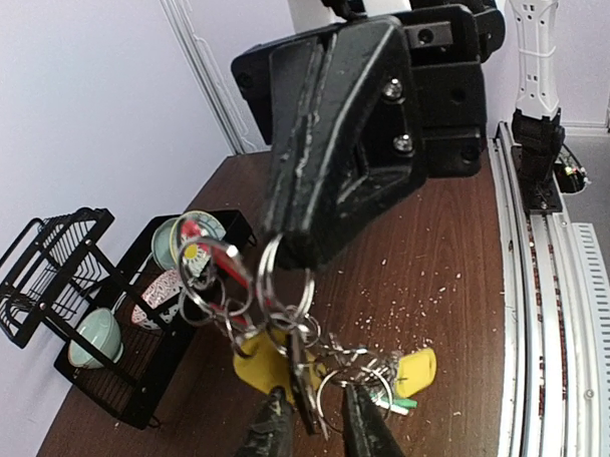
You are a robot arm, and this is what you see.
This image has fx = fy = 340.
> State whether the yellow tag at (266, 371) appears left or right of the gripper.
left
